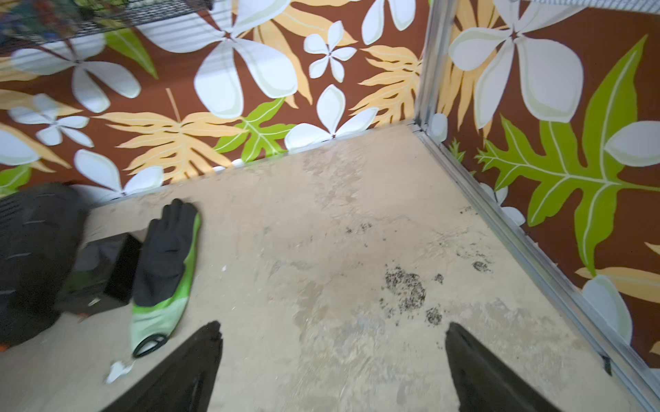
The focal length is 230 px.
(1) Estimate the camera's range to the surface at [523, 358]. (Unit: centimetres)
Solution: 25.2 centimetres.
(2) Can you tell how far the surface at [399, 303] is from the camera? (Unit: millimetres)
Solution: 302 millimetres.
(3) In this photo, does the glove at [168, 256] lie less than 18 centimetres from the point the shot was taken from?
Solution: No.
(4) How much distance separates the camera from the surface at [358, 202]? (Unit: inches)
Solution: 16.3 inches.
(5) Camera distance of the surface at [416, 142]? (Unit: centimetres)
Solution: 49.3 centimetres.
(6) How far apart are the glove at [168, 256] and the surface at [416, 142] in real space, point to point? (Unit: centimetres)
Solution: 49.9 centimetres.
